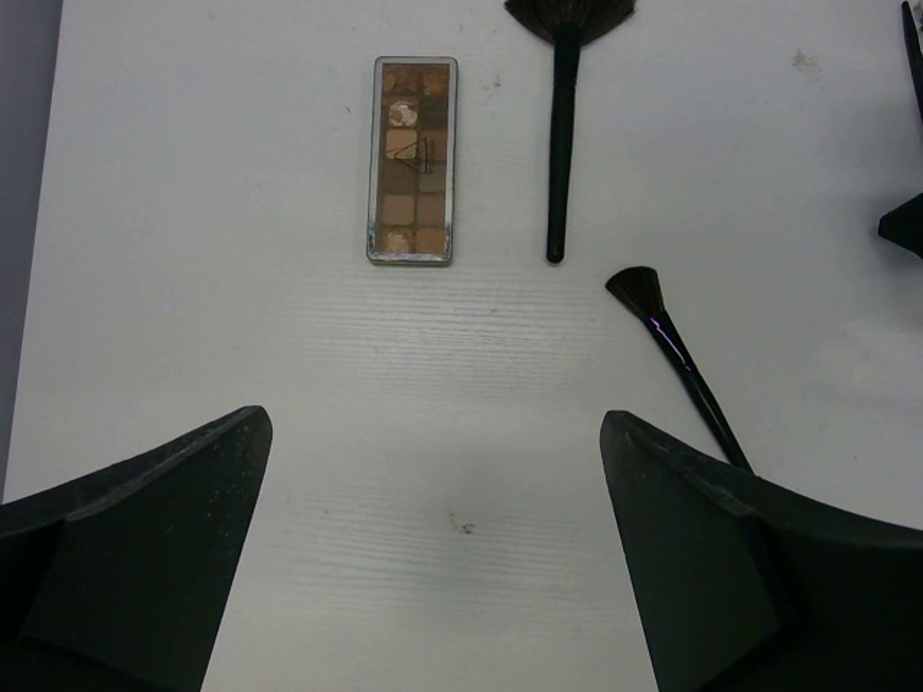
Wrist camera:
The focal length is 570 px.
The lateral move that lines the hand up with the angled brush at [677, 353] is 13.4 centimetres to the right.
Distance from the claw tips to the brown palette at [411, 159] is estimated at 23.7 centimetres.
In the pointing direction, the distance still to close between the jaws and the angled brush at [677, 353] is 12.8 centimetres.
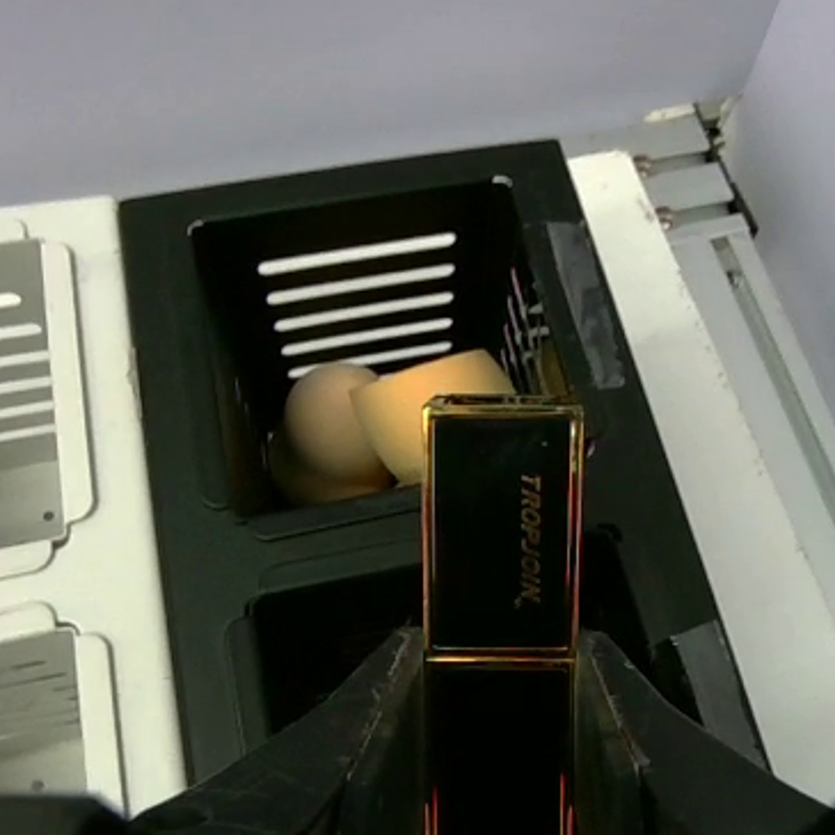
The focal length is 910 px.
The lateral move that lines the hand up with the black slatted organizer at [209, 460] is 5.9 centimetres to the left.
Distance from the claw tips to the black-gold case at [502, 598] is estimated at 2.1 centimetres.
In the pointing direction, the distance still to close between the jaws and the black slatted organizer at [209, 460] is 4.8 centimetres.
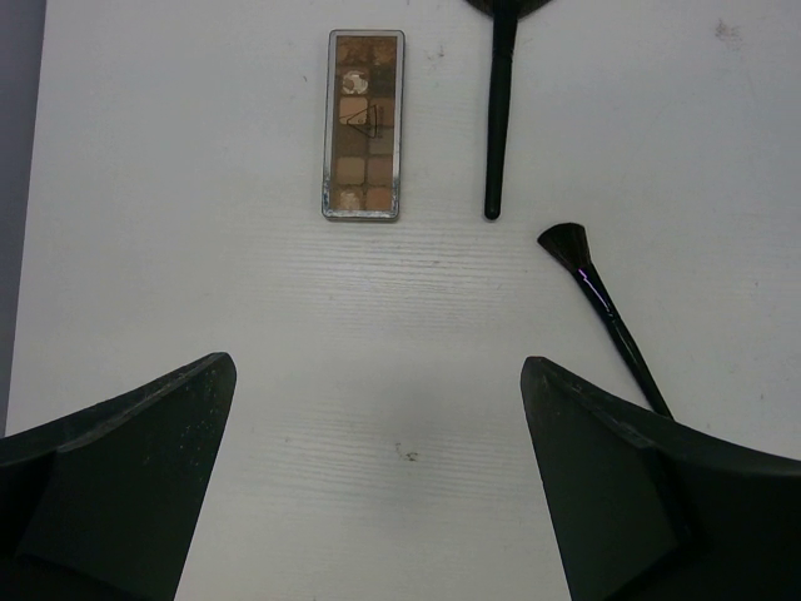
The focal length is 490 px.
The lateral move that lines the hand up with the smaller black brush at [610, 319] is 14.4 centimetres to the right.
Distance from the claw tips to the black wide-headed brush at [499, 119] is estimated at 23.5 centimetres.
In the pointing direction, the distance still to close between the jaws and the smaller black brush at [610, 319] is 11.3 centimetres.
